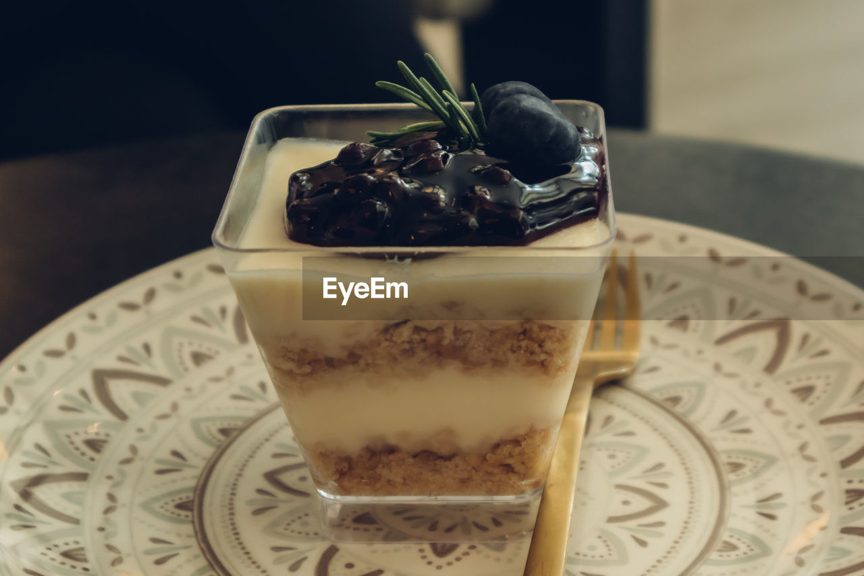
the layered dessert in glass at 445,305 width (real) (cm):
5.9
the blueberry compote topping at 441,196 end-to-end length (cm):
4.8
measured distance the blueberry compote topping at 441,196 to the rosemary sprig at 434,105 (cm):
3.1
